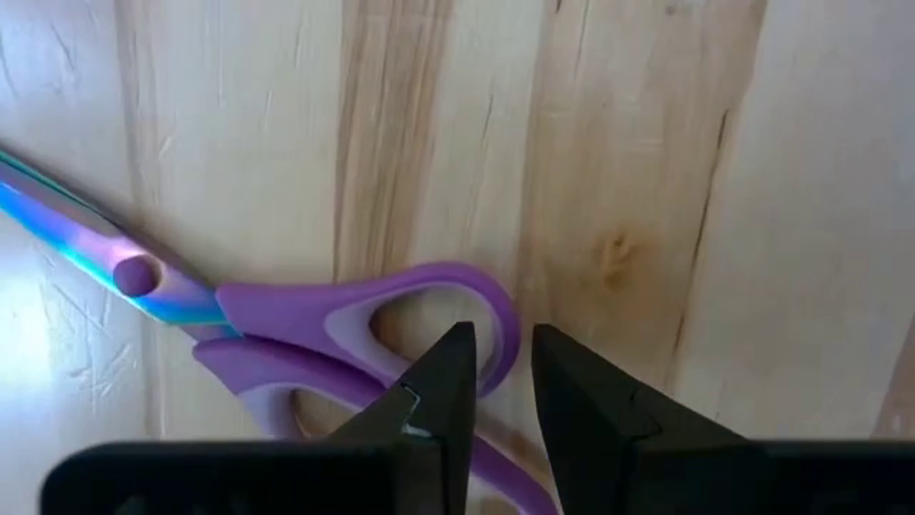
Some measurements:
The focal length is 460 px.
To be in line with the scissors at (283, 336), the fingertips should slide 2.0 inches left.
